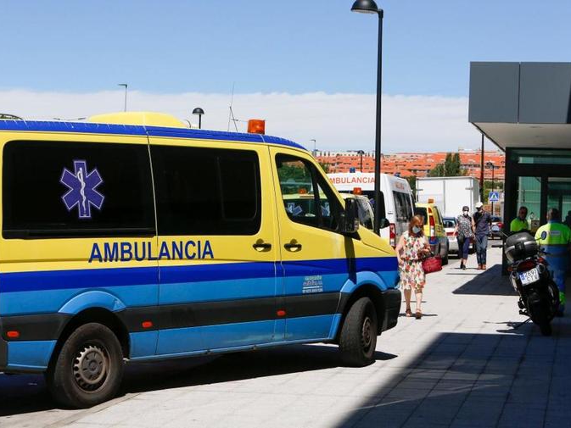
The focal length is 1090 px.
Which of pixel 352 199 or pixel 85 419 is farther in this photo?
pixel 352 199

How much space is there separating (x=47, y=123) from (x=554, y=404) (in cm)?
467

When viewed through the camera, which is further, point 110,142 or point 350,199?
point 350,199

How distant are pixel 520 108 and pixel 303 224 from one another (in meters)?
11.3

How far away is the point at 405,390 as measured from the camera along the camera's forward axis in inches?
377

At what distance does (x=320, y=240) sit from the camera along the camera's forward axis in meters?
10.7

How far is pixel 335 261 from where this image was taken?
10802mm

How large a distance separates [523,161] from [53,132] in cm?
2011

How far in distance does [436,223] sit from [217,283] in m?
24.8

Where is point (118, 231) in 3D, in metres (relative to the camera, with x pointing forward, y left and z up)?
(8.84, 1.36, -0.14)

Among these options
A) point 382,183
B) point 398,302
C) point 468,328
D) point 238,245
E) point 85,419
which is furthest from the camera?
point 382,183

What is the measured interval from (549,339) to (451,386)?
15.1ft

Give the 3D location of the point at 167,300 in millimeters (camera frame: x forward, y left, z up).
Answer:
(9107, 989, -725)

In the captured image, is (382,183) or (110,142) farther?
(382,183)

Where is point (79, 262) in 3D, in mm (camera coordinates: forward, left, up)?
(8500, 1612, -378)

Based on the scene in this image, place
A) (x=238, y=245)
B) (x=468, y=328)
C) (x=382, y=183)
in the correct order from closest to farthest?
(x=238, y=245) < (x=468, y=328) < (x=382, y=183)

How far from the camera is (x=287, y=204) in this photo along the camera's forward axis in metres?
10.4

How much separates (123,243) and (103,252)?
0.68ft

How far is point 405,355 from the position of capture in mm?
12064

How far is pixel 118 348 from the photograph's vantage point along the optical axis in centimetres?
876

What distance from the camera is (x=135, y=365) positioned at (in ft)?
36.9

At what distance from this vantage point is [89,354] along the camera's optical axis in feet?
28.2

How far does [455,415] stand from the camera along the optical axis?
8306mm
